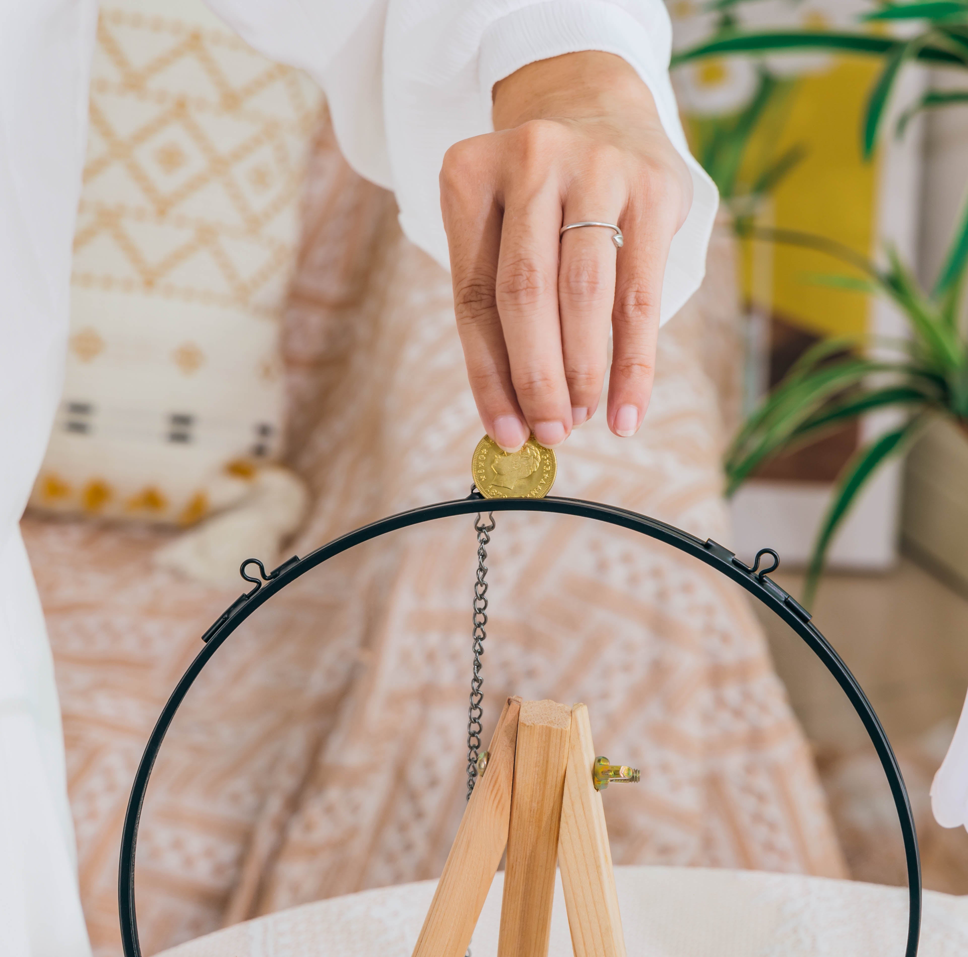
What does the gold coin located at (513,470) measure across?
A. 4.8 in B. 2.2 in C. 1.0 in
C

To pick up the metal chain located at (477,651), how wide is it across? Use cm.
0.4 cm

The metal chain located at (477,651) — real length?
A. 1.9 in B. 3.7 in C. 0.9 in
B

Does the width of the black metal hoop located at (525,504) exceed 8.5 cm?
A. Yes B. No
A

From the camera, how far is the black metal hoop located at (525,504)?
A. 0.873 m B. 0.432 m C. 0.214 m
B

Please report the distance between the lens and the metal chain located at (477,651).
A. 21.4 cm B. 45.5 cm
B

